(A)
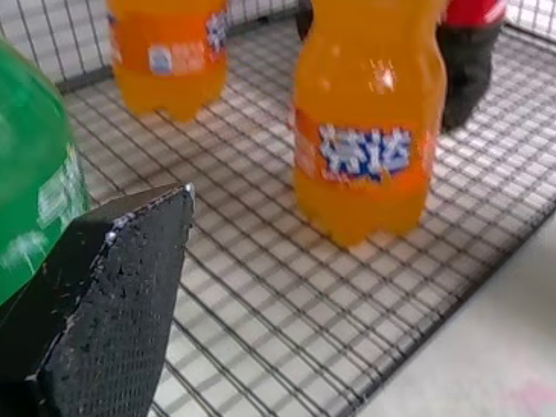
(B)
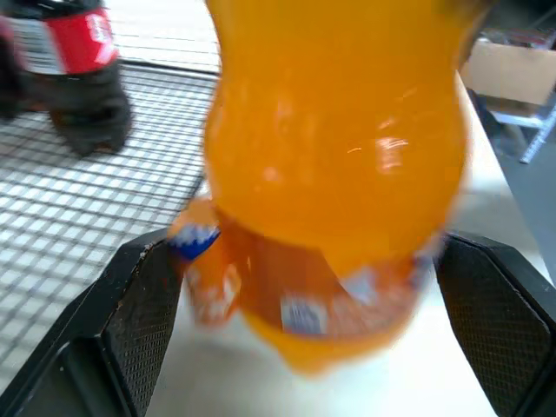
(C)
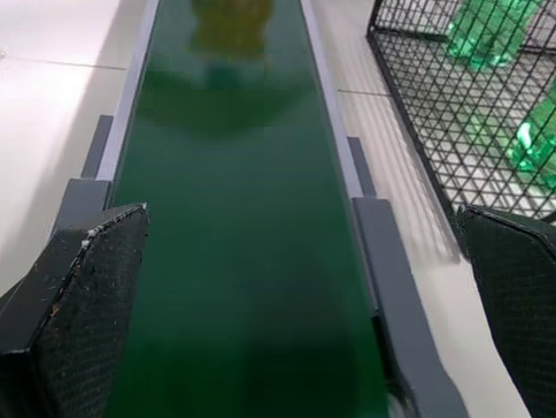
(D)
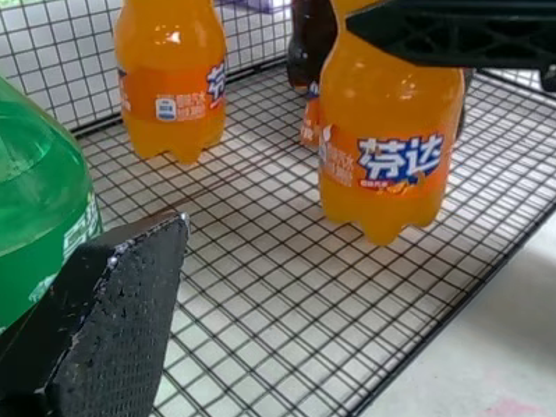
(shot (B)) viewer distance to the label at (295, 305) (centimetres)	8.3
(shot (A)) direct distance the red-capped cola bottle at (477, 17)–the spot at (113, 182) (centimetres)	20.1
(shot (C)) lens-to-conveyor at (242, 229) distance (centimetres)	15.1
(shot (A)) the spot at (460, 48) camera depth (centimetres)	30.2
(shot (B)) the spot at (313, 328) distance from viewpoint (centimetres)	8.3
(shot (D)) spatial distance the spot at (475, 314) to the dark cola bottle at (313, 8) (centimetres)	24.2
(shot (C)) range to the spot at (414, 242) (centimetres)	24.1
